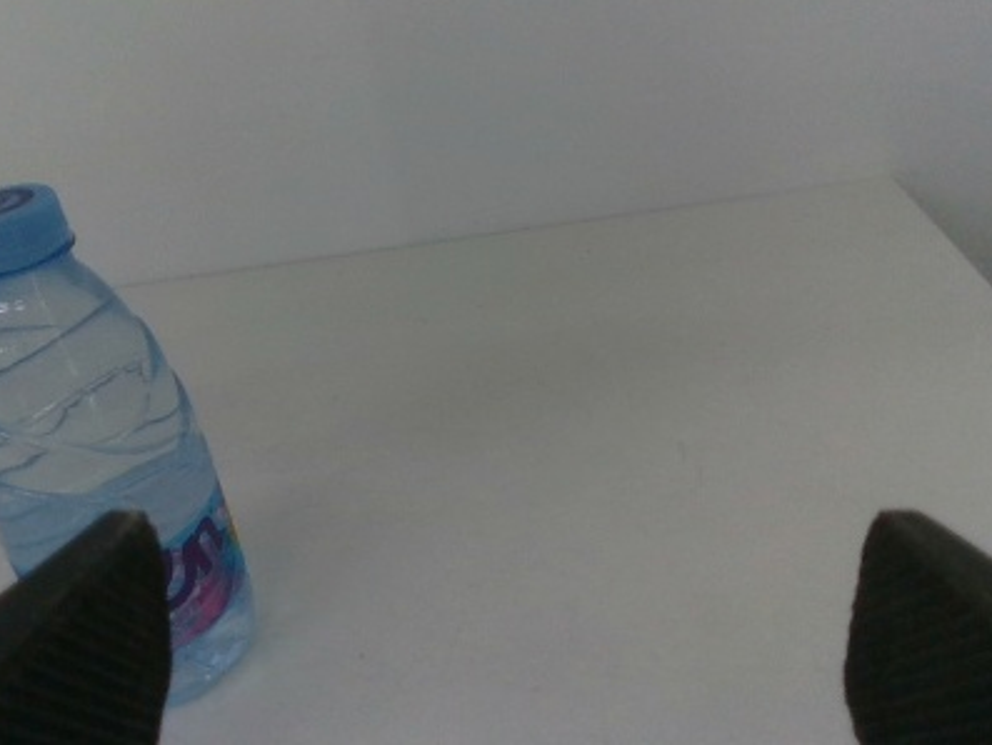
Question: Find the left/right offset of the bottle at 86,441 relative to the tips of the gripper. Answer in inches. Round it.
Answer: left by 4 inches

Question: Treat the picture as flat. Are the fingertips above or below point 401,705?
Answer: above

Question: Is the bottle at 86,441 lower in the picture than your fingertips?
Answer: no

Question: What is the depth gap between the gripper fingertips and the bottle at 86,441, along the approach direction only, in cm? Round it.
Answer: 18 centimeters

